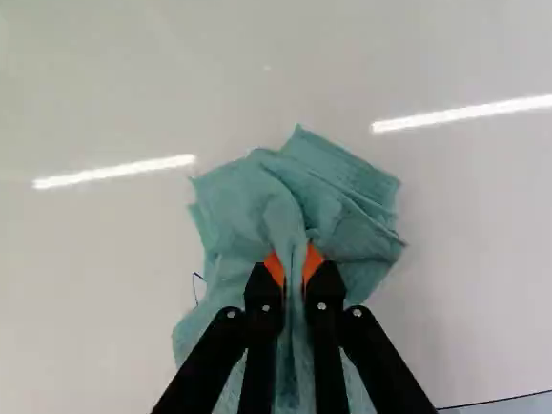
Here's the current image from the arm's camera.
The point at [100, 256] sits 250 mm from the camera.
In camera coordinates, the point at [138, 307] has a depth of 230 mm.
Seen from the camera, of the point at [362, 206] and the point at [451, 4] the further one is the point at [451, 4].
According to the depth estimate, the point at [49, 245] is 267 mm from the camera.
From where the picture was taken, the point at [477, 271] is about 188 mm away.
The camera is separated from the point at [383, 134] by 219 mm.
